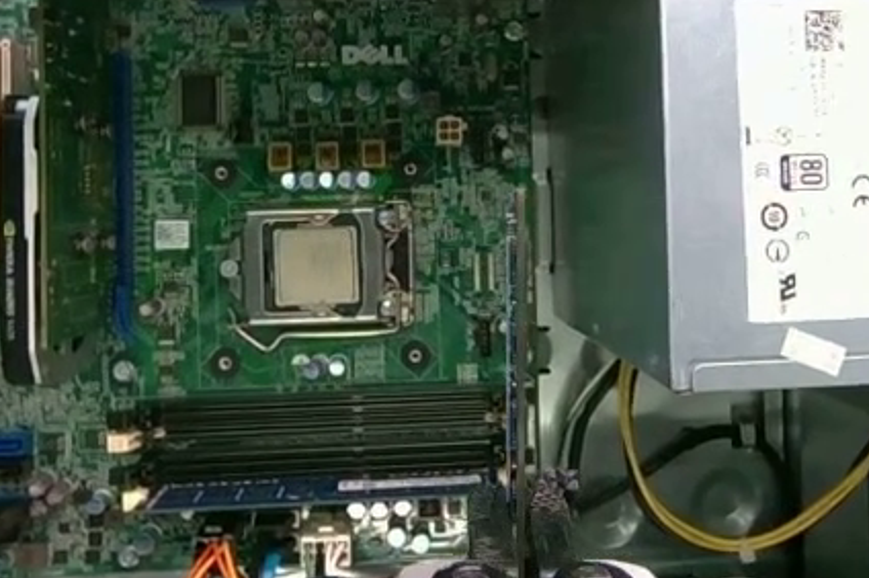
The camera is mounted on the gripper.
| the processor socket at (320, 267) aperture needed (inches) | 2 |
